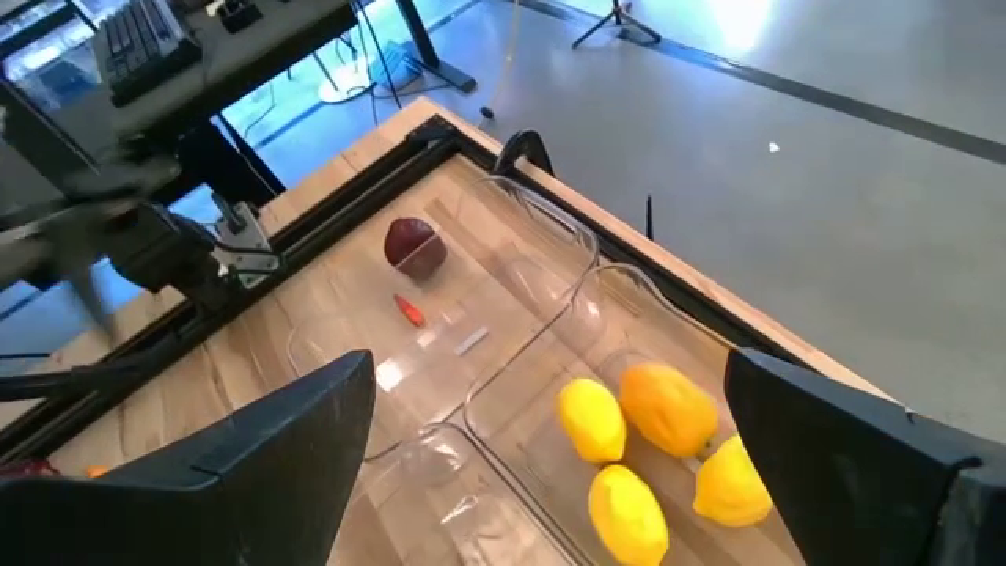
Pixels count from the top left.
Query: If a sonar at the camera pinged, whose echo would come back last, the yellow lemon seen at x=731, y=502 or the dark red rounded fruit seen at x=414, y=244?
Result: the dark red rounded fruit
Query: The arm nudges the dark red rounded fruit seen at x=414, y=244 directly toward the yellow lemon. In which image direction does the dark red rounded fruit seen at x=414, y=244 move, right or left?
Result: right
Query: If you scatter-plot the objects' pixel coordinates on matplotlib's default y-up axes without inverting them, which of the yellow lemon or the dark red rounded fruit seen at x=414, y=244 is plotted higher?
Result: the yellow lemon
Query: After the dark red rounded fruit seen at x=414, y=244 and the yellow lemon trade places, the dark red rounded fruit seen at x=414, y=244 ends up on which side of where it started in the image, left or right?
Result: right
Query: Someone ordered these by distance from the lens, farthest first: the dark red rounded fruit seen at x=414, y=244, then the yellow lemon. Is that wrong or correct?
Result: correct
